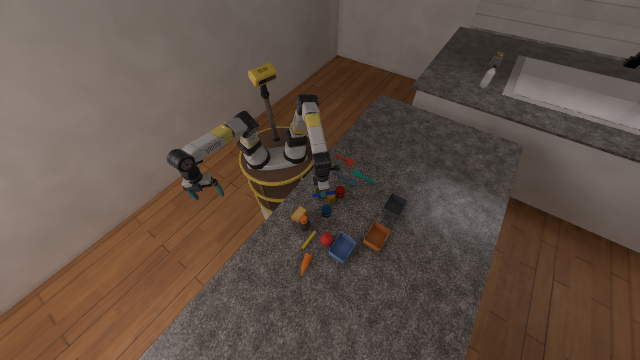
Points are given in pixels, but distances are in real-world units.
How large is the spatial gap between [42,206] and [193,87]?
1.588 metres

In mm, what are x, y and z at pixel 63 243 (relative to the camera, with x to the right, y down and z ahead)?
(-2329, 576, 2072)

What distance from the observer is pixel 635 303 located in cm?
185.5

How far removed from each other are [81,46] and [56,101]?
1.413ft

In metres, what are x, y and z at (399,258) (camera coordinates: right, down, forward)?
(0.421, 0.416, 1.209)

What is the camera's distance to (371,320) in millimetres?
1051

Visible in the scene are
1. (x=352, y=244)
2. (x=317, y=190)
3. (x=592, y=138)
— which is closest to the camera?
(x=352, y=244)

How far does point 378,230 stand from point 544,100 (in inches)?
77.57

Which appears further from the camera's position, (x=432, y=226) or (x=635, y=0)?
(x=635, y=0)

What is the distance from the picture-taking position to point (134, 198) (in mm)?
2416

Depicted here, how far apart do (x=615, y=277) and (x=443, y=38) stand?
10.438ft

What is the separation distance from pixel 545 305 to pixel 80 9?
4084 millimetres

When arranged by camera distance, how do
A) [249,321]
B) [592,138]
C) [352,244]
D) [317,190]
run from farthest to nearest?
1. [592,138]
2. [317,190]
3. [352,244]
4. [249,321]

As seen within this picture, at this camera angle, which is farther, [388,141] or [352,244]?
[388,141]

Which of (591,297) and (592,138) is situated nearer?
(592,138)

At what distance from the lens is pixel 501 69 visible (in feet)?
7.482

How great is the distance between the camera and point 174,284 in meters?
2.042

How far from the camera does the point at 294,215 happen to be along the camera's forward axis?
1338 millimetres

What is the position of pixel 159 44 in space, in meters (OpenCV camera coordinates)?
(-1.388, -1.172, 1.974)

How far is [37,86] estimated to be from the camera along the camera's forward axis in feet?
5.010

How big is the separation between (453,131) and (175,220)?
2754 millimetres

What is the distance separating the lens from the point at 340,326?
1041 mm

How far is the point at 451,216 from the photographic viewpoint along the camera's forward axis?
52.76 inches
